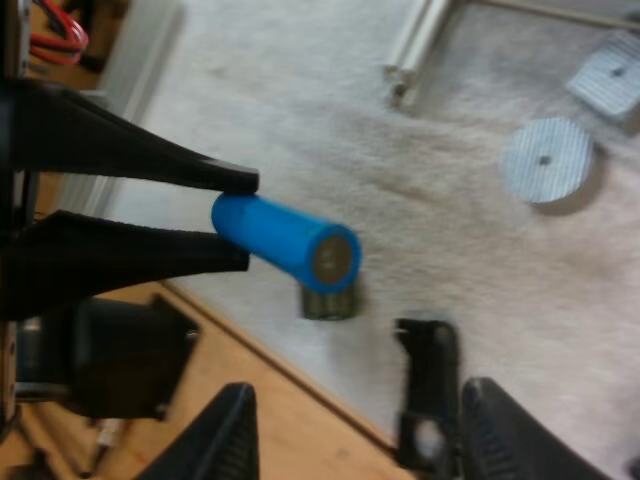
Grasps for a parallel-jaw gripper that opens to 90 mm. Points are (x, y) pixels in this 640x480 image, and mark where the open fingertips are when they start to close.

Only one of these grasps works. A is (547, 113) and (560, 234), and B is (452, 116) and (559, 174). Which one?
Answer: A

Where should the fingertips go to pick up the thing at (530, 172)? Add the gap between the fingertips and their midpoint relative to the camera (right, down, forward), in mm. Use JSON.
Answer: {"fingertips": [[498, 142], [626, 204]], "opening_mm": 86, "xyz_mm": [133, -46, 356]}

